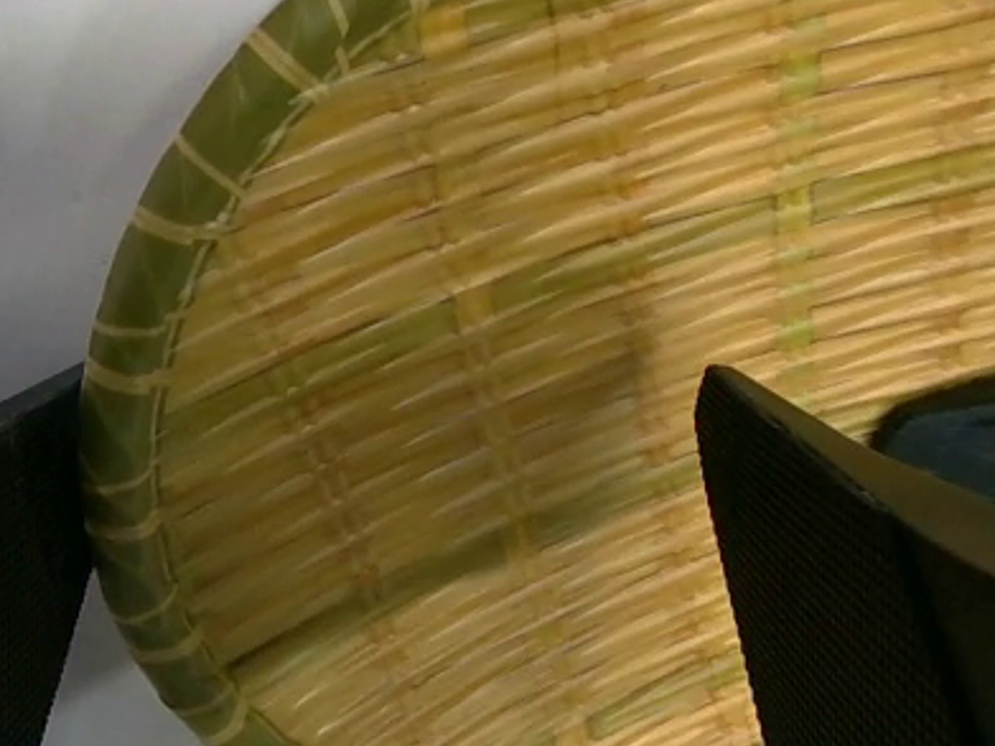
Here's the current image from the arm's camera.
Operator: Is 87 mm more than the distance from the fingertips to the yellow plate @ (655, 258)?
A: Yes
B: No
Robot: A
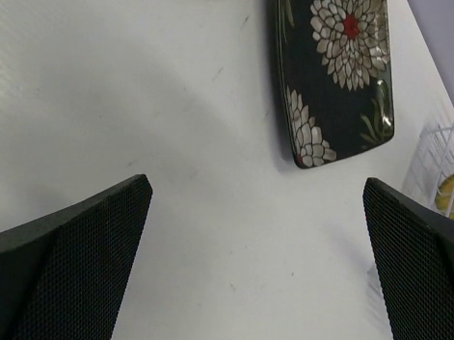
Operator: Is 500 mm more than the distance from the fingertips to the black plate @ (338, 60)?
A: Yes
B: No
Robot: A
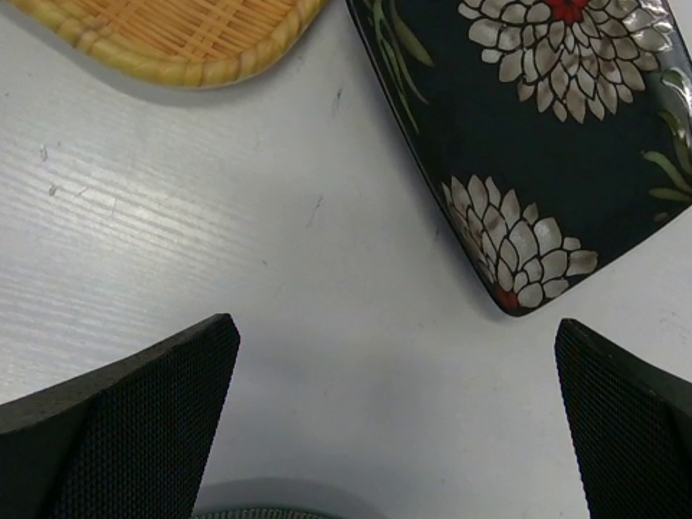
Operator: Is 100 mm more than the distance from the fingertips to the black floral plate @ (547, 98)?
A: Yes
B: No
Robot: B
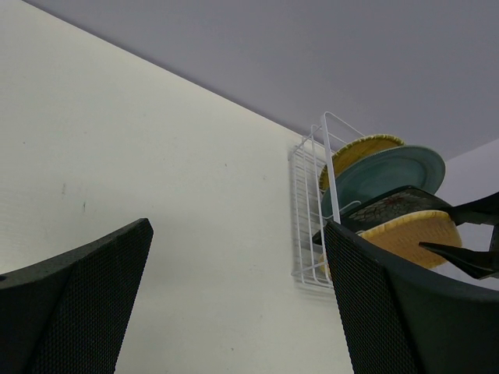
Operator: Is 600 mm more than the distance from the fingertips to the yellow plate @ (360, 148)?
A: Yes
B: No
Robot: A
